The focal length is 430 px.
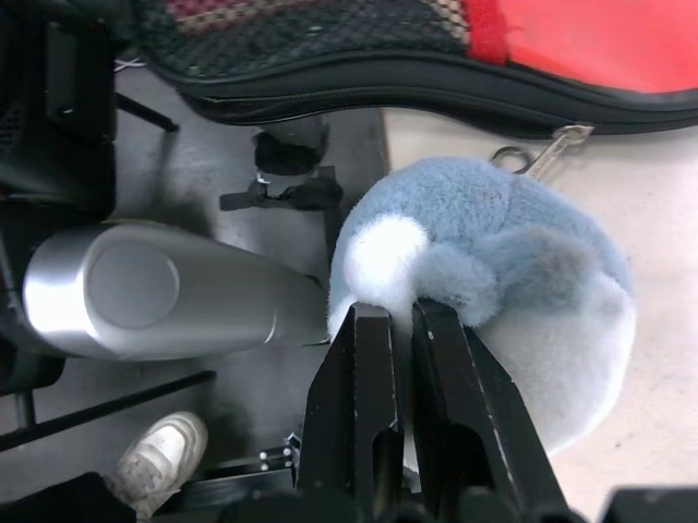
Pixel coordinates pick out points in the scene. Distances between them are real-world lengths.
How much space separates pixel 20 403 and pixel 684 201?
0.65m

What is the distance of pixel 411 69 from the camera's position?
0.16 m

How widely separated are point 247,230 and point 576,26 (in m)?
0.80

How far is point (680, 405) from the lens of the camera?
173mm

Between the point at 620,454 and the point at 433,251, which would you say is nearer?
the point at 433,251

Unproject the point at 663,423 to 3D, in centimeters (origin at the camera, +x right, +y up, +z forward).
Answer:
(13.0, -6.6, 17.2)

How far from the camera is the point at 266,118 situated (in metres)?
0.18

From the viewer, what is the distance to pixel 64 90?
0.24 m

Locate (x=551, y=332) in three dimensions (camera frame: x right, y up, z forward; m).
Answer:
(0.042, -0.014, 0.087)

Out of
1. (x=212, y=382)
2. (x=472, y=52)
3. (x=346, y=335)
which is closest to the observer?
(x=346, y=335)

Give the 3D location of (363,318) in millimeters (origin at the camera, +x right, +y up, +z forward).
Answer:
(4, -11, 83)

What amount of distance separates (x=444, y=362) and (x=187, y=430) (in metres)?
0.71

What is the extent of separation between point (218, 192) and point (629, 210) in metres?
0.84

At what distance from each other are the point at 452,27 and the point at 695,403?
17.7 centimetres

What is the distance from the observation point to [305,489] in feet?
0.18

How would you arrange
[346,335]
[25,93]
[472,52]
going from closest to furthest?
1. [346,335]
2. [472,52]
3. [25,93]

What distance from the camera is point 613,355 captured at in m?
0.09

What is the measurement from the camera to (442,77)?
15.7 cm

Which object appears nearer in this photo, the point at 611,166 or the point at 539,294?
the point at 539,294

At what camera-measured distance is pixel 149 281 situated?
0.868ft

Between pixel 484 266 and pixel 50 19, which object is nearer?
pixel 484 266

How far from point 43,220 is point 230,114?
0.15 m

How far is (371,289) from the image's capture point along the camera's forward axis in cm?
9.1
